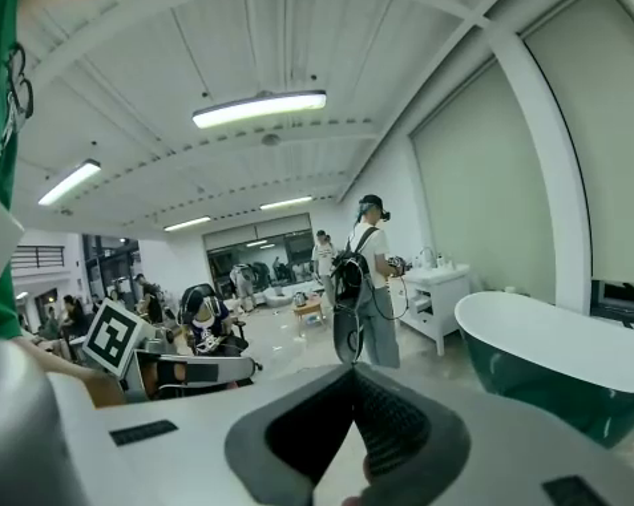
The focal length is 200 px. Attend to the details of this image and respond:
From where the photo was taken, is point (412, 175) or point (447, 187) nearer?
point (447, 187)

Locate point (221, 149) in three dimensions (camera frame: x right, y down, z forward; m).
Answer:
(-1.201, -1.257, 2.314)

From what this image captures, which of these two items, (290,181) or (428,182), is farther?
(290,181)

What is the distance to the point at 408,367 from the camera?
4.958 ft

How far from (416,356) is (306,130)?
2.868 meters

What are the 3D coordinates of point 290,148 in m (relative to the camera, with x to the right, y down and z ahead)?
(-0.441, -1.585, 2.938)

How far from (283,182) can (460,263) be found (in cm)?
368.1

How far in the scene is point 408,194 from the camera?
2373mm

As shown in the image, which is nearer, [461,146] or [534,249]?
[534,249]

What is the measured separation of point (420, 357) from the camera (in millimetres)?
1581

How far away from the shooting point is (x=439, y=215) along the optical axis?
2.045 m

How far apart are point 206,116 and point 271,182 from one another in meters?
2.666

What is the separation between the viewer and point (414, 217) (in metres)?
2.342

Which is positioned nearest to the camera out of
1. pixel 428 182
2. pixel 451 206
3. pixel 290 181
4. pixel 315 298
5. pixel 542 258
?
pixel 542 258

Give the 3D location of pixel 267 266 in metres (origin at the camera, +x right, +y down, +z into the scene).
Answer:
(-1.129, 0.297, 4.659)

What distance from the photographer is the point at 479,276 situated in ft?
5.076

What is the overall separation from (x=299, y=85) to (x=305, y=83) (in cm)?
6.0

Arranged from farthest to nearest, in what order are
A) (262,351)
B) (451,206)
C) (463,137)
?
(262,351)
(451,206)
(463,137)

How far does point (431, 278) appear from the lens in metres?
1.512

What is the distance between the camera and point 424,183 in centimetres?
220.9

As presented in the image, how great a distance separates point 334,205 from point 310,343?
10.436ft

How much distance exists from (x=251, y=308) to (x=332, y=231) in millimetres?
2828

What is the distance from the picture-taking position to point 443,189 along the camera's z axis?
1.888m
